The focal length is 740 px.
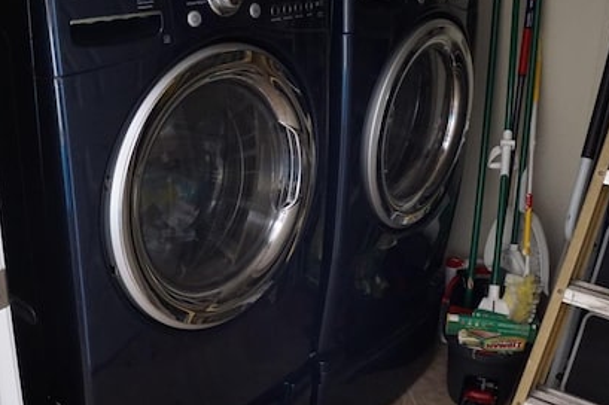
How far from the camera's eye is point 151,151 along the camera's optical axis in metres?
1.19

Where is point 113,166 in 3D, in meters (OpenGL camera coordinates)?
(-0.28, 0.05, -1.08)

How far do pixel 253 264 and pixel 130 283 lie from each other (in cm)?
32

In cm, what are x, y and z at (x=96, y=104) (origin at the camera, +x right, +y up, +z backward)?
(-29, 14, -104)

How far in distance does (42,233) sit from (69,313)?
5.2 inches

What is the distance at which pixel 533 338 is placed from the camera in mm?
1965

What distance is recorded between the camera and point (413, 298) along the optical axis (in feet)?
6.63

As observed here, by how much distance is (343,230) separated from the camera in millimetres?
1603

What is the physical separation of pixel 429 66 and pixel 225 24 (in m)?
0.76

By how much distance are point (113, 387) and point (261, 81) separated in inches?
22.7

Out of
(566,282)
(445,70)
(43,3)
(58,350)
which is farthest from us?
(445,70)

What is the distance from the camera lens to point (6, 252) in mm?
1222

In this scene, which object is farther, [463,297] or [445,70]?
[463,297]

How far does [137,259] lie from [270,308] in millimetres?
407

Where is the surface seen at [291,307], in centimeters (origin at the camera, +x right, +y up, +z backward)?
(-3, -22, -155)

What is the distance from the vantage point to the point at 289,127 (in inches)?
54.4

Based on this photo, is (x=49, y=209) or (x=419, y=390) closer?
(x=49, y=209)

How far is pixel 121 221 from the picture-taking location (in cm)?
111

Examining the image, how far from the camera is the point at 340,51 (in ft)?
4.85

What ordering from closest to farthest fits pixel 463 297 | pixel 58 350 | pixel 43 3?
pixel 43 3, pixel 58 350, pixel 463 297

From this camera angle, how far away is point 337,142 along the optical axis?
60.4 inches

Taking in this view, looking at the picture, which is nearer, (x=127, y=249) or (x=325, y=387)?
(x=127, y=249)

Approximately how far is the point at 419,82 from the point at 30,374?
1094mm
